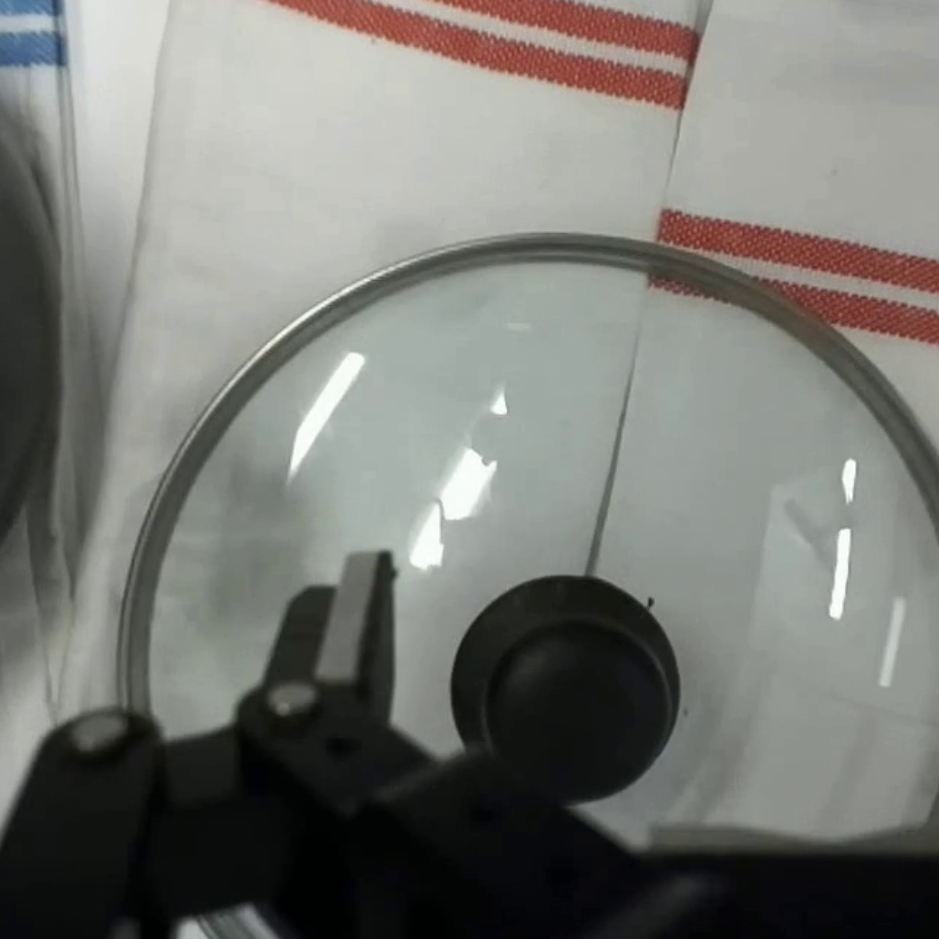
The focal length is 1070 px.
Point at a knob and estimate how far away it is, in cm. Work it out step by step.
Position in the image: (573, 695)
Opposite edges: (469, 627), (668, 741)
Size in pixels = sqrt((668 - 469)**2 + (741 - 627)**2) = 229 px
Actual size ~ 5.8 cm
Depth = focal length * actual size / size in pixels = 1070 * 5.8 / 229 = 27.1 cm
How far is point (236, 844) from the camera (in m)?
0.112
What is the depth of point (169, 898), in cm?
10.9
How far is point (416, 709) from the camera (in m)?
0.311
